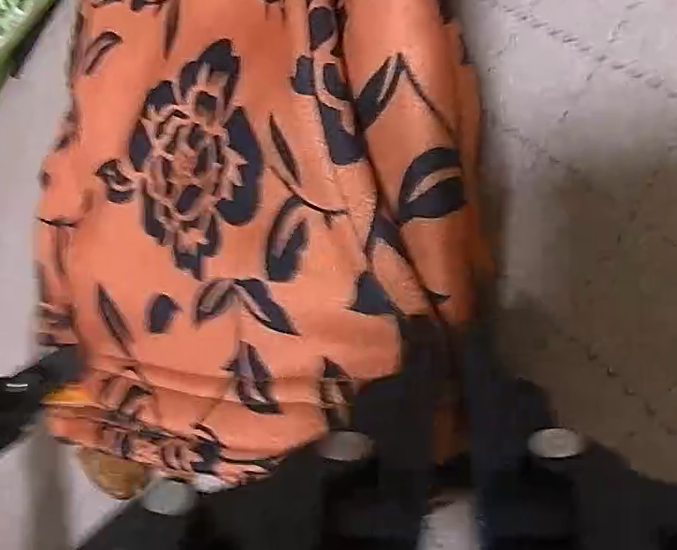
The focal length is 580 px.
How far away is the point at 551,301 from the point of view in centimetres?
13.1

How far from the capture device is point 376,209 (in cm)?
12.7

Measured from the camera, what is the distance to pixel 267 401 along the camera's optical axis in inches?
6.07

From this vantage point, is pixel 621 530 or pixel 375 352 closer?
pixel 621 530

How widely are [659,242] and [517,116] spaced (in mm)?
56

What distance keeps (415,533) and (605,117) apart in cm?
10.9

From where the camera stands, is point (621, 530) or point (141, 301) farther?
point (141, 301)

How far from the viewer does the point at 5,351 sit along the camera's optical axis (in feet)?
1.557

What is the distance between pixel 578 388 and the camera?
121mm

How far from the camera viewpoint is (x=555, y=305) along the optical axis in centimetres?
12.9

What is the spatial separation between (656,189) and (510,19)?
2.96 inches

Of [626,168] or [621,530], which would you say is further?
[626,168]

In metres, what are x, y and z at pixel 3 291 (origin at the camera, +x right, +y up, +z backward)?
(-0.345, -0.031, -0.522)

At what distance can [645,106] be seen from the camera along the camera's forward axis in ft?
0.393

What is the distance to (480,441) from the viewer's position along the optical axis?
0.273ft

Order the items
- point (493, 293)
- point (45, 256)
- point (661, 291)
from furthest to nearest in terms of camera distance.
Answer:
point (45, 256) → point (493, 293) → point (661, 291)

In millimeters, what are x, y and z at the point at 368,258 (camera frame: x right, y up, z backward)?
(7, 4, -127)

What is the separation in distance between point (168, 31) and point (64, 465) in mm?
262

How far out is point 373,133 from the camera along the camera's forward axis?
129 mm

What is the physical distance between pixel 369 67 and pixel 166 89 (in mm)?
87

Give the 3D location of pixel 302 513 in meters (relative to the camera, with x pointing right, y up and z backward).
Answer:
(-0.005, -0.030, -0.069)

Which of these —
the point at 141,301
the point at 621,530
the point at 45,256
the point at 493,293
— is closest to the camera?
the point at 621,530

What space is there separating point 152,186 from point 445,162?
0.106 metres
